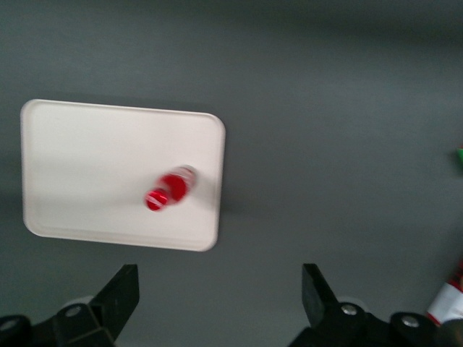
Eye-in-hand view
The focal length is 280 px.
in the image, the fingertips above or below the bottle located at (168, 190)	below
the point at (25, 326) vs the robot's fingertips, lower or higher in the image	lower
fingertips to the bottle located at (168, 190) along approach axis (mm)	240
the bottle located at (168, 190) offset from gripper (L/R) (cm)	left 8.5
